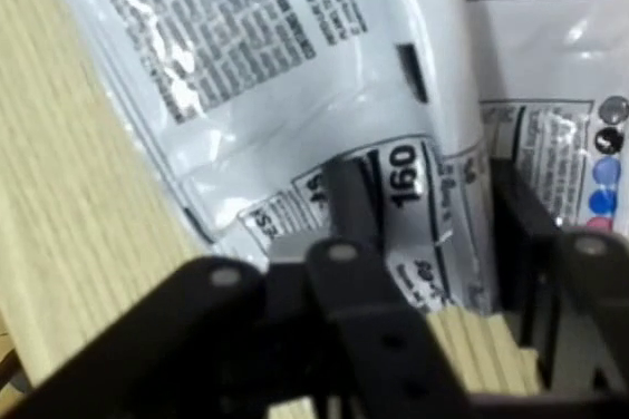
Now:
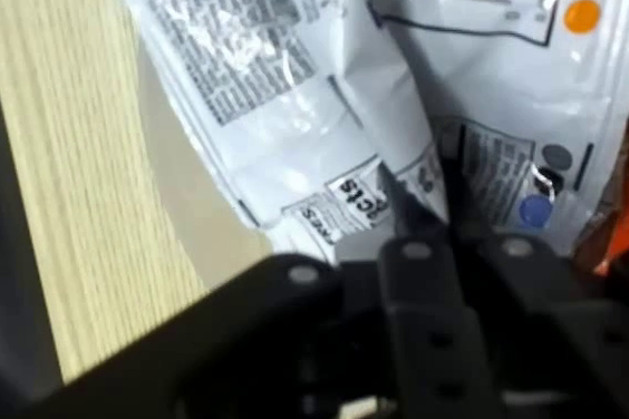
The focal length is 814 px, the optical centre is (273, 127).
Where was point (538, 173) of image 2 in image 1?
moved
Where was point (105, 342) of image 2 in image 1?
out of view
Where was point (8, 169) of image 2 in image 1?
out of view
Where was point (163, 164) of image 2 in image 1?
out of view
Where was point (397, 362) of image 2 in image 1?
on the gripper
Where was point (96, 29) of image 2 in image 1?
out of view
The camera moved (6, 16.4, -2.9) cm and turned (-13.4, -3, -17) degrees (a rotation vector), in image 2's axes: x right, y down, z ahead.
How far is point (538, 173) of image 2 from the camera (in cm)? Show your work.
Match in image 1: it moved, so can't triangulate
Depth: about 14.8 cm
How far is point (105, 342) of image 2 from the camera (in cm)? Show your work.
Match in image 1: out of view, so can't triangulate
Depth: about 34.3 cm
